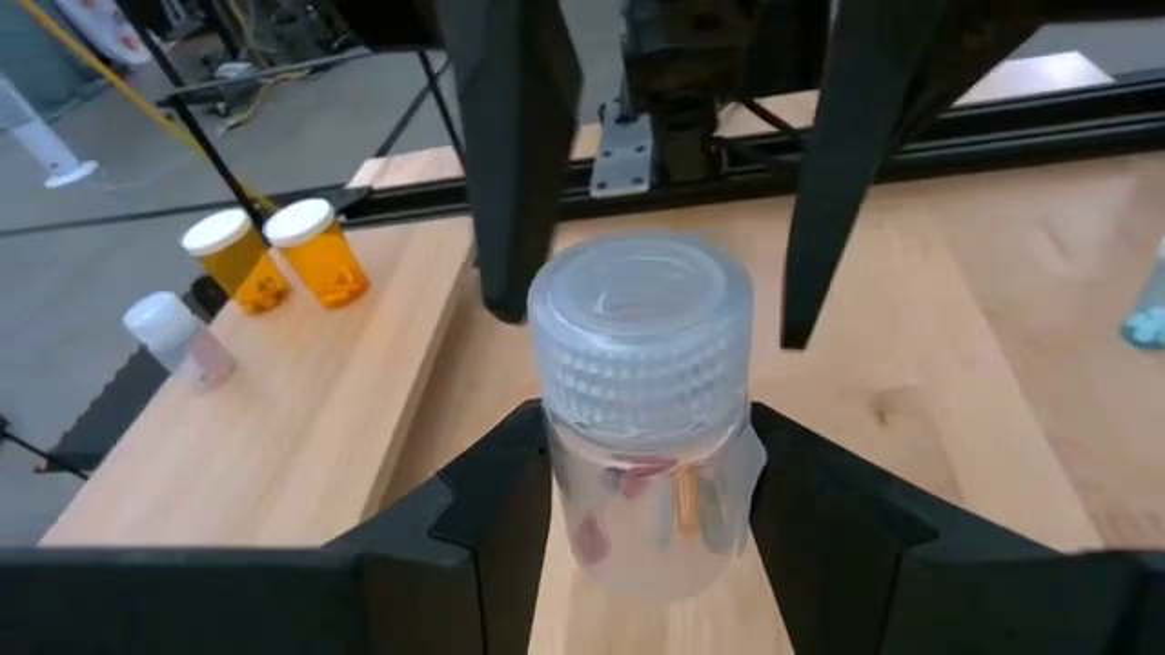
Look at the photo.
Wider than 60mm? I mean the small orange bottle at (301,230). No
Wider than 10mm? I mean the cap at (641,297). Yes
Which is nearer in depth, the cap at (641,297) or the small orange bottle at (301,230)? The cap
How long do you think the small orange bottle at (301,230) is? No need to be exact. ~73mm
